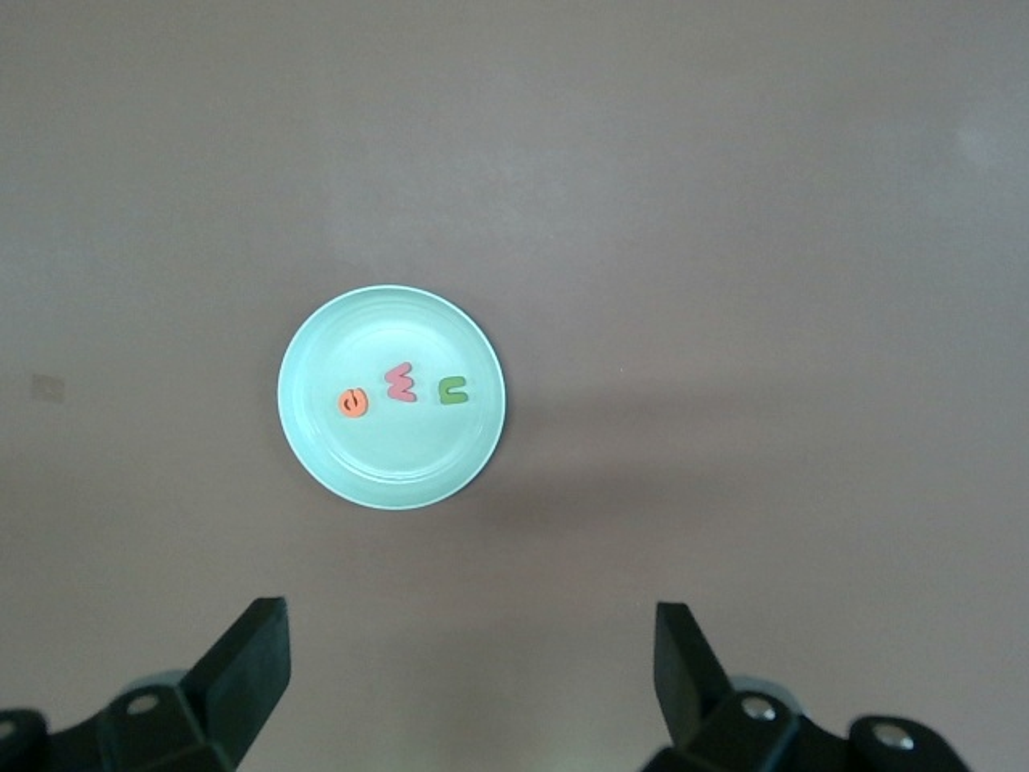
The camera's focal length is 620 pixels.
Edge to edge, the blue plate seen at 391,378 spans 8 inches.
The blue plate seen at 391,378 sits 22 inches from the camera.
